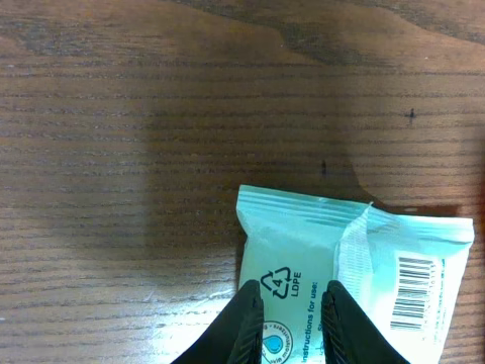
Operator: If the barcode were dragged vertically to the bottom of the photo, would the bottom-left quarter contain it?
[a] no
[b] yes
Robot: [a] no
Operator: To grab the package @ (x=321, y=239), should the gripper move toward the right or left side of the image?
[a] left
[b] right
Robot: [b] right
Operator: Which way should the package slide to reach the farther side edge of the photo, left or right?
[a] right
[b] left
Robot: [b] left
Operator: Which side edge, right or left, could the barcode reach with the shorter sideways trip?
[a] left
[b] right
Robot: [b] right
